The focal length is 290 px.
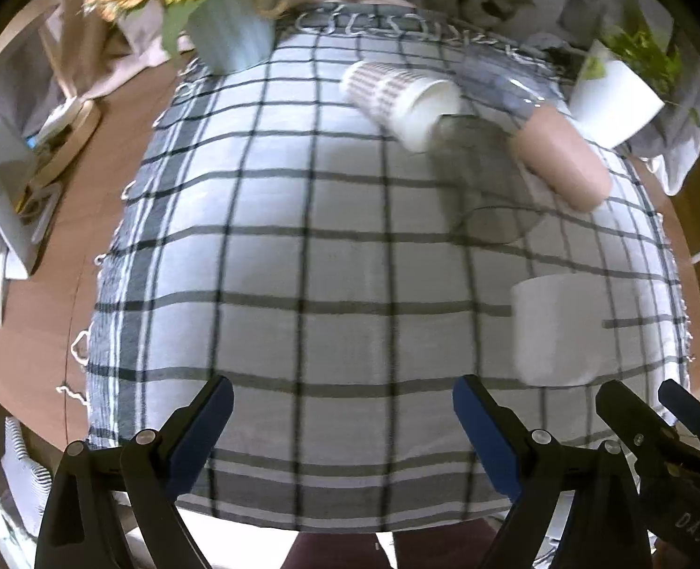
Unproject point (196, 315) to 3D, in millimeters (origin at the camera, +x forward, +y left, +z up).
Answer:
(183, 109, -21)

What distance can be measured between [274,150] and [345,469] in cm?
25.7

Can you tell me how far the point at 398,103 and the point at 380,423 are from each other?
228 millimetres

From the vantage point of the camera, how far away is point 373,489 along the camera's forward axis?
15.1cm

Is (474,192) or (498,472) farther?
(474,192)

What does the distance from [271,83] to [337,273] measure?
257 mm

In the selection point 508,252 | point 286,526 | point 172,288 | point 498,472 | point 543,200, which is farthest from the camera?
point 543,200

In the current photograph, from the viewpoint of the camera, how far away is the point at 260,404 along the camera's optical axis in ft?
0.547

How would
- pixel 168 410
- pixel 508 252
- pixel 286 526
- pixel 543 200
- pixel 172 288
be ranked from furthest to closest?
pixel 543 200 > pixel 508 252 > pixel 172 288 > pixel 168 410 > pixel 286 526

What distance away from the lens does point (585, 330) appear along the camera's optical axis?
0.128m

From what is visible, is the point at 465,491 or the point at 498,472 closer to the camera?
the point at 498,472

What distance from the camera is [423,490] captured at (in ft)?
0.495

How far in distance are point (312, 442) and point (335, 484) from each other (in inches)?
1.30

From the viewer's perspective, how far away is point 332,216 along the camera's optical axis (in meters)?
0.211

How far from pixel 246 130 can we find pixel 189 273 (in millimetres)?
153

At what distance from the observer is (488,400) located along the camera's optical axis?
0.282 feet

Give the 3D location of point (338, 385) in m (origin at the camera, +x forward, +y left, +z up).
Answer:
(0.173, 0.007, -0.063)

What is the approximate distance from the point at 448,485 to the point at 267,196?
253 millimetres

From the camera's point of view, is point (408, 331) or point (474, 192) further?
point (408, 331)

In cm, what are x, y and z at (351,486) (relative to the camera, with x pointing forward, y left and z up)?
(15.1, -0.2, -12.8)

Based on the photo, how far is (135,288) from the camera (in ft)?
0.613

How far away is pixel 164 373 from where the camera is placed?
16.8cm

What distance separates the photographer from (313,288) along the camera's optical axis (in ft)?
0.632
